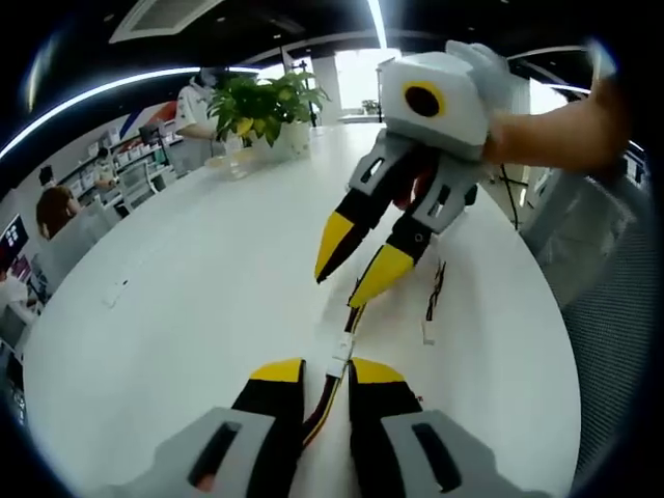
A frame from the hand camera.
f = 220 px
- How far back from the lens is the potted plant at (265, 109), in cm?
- roughly 49.2 cm
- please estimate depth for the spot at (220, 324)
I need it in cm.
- roughly 18.0 cm
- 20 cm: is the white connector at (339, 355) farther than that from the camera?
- no
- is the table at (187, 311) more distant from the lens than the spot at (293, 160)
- no
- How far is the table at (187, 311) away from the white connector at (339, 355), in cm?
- roughly 16.8 cm
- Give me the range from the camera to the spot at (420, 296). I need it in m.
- roughly 0.181 m
